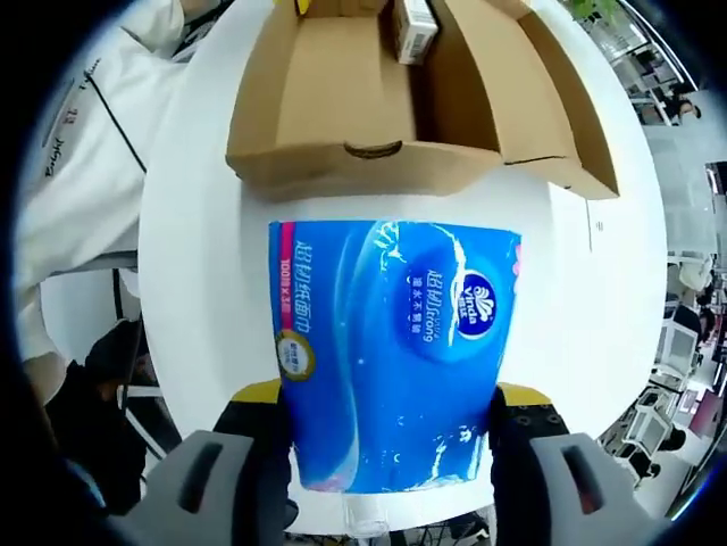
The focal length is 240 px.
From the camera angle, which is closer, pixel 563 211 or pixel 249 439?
pixel 249 439

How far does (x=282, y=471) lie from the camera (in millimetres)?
59

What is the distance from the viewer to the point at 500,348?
0.255ft

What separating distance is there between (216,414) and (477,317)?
0.277m

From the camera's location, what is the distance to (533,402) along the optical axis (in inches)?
2.88

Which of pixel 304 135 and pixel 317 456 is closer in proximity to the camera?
pixel 317 456

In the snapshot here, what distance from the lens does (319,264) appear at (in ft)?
0.228

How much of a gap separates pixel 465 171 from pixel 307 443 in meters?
0.167

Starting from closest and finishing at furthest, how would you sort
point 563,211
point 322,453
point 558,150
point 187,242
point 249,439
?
point 249,439, point 322,453, point 558,150, point 187,242, point 563,211

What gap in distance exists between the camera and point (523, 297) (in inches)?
8.88

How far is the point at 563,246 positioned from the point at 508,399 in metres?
0.249

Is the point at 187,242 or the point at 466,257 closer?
the point at 466,257

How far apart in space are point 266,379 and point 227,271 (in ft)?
0.346

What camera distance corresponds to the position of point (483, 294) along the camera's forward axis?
74mm

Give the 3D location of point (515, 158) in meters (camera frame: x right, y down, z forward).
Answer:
(0.080, -0.072, 0.117)

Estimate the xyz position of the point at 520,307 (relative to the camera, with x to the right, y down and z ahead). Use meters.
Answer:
(0.148, 0.033, 0.226)

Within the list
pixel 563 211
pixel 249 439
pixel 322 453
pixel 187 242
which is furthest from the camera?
pixel 563 211

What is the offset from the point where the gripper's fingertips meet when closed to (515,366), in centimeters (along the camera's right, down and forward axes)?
(14.0, 4.8, 10.3)

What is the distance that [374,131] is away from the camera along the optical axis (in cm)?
19.0

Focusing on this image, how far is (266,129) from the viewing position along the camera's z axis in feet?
0.499

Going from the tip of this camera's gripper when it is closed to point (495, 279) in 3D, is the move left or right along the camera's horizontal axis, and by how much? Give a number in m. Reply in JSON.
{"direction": "right", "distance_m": 0.027}

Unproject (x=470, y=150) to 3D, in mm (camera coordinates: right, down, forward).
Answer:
(47, -67, 109)

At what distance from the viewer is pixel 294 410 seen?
0.077m

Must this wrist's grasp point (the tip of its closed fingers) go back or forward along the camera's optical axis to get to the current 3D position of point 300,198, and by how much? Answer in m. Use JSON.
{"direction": "forward", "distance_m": 0.056}

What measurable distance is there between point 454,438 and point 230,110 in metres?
0.318

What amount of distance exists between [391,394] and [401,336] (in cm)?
2.1

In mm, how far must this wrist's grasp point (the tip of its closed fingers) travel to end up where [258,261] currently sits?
148
